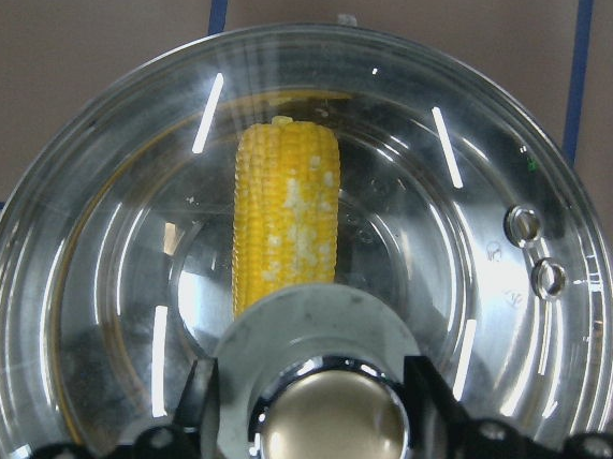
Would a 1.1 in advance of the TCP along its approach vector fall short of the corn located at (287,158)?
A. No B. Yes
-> B. Yes
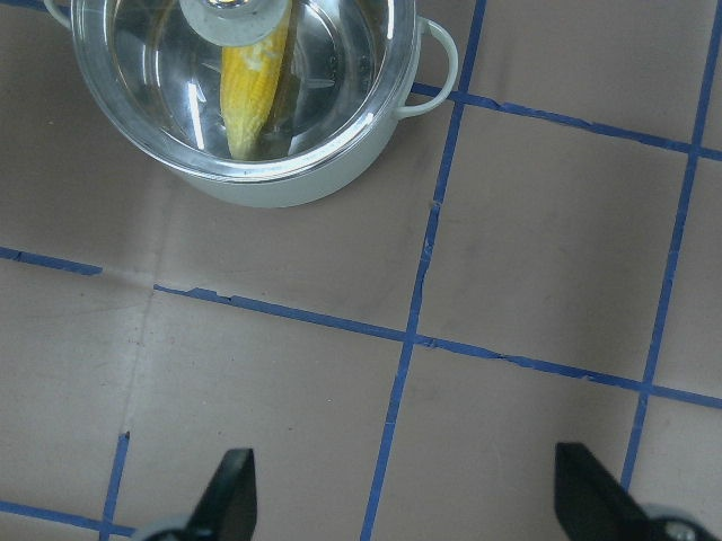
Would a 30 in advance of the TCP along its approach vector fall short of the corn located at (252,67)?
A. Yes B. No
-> B. No
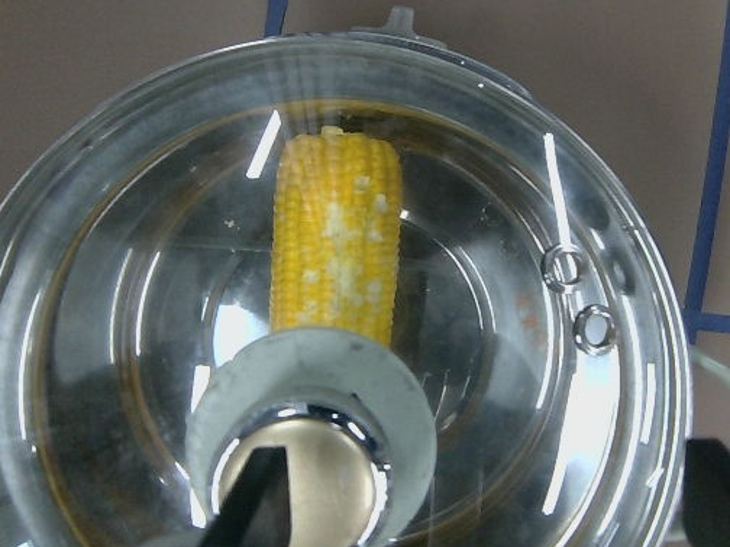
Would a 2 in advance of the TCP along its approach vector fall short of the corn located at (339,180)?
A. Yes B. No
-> A. Yes
